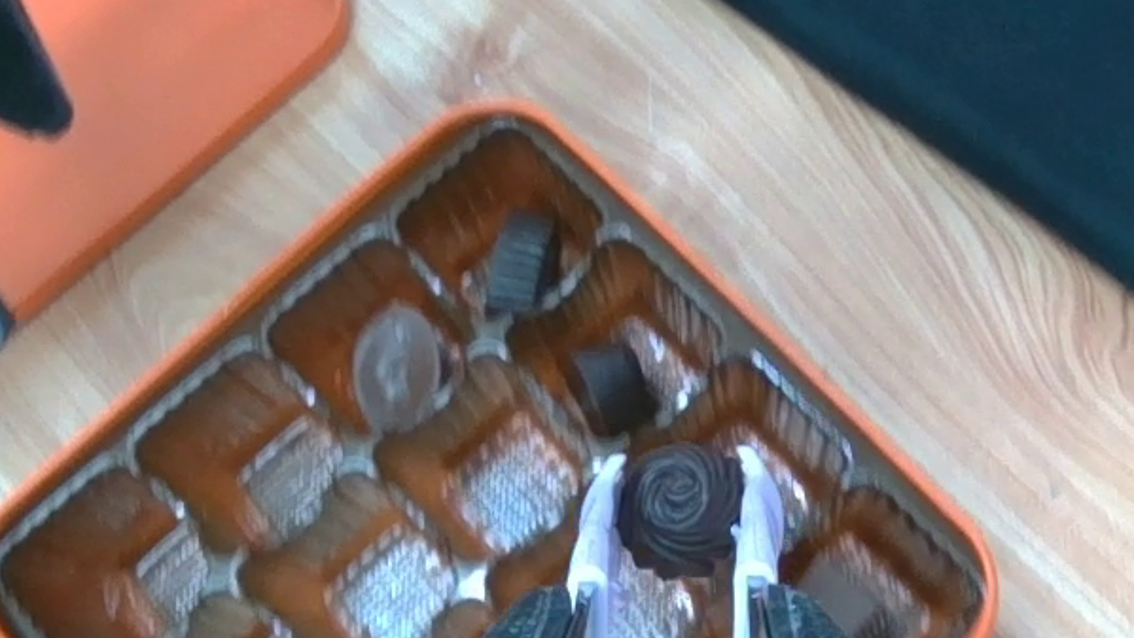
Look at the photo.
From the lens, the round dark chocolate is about 13.5 cm away.
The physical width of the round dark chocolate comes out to 1.3 cm.
